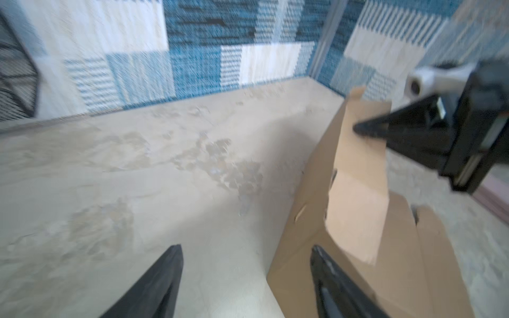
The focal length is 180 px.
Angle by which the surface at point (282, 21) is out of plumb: 4 degrees
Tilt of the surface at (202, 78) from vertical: 4 degrees
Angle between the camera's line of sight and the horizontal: 45 degrees
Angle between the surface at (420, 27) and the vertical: 2 degrees
